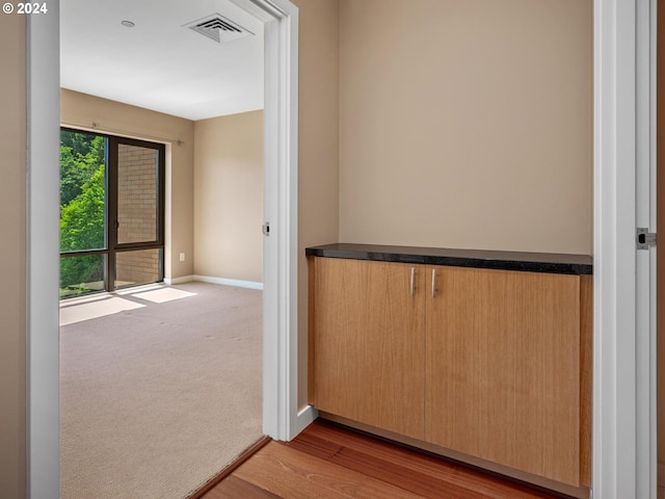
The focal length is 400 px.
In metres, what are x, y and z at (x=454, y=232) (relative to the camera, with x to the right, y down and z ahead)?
(0.60, -0.08, 1.99)

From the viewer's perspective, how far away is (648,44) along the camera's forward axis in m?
1.27

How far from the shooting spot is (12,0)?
0.92 meters

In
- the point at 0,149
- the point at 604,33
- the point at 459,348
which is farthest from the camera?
the point at 459,348

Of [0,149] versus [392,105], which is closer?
[0,149]

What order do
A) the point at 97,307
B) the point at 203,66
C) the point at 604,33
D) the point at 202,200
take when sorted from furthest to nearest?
the point at 202,200 > the point at 97,307 > the point at 203,66 > the point at 604,33

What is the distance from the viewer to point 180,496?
152cm

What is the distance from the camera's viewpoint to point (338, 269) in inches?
75.9

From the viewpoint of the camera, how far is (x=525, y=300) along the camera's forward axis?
1513mm

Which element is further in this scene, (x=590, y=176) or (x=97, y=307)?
(x=97, y=307)

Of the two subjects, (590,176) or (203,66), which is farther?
(203,66)

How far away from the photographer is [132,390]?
2.45 metres

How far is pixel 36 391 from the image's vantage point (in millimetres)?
979

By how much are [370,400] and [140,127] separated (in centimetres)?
508

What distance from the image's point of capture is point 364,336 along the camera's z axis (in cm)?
187

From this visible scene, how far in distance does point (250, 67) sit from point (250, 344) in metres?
2.63

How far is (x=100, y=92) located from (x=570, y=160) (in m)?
5.01

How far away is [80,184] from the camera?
16.4ft

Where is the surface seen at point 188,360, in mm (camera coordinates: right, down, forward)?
(-1057, 812, 2961)

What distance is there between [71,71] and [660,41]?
469cm

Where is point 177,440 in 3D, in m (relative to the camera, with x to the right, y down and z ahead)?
(-0.74, 0.90, 1.91)

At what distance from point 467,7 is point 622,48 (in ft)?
2.86

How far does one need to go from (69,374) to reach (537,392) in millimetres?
2782
